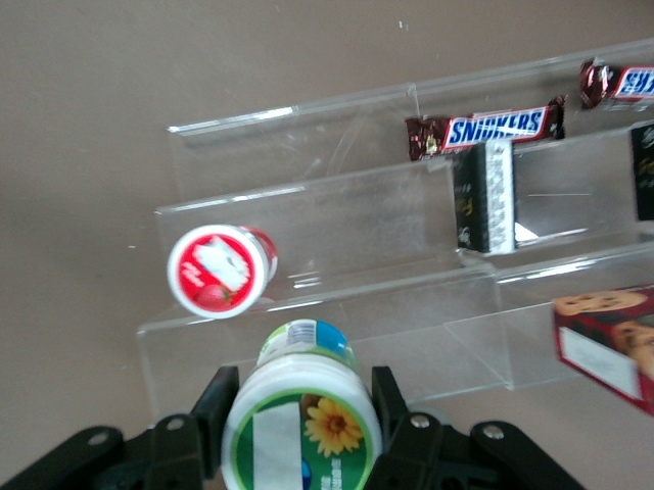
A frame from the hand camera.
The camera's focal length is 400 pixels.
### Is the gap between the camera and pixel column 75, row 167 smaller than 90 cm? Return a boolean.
true

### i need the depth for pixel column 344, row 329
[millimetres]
254 mm

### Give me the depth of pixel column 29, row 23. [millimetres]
381 mm

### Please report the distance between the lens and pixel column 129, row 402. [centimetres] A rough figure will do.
40 cm

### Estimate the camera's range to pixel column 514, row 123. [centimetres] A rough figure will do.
35 cm

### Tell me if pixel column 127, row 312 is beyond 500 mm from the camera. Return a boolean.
false

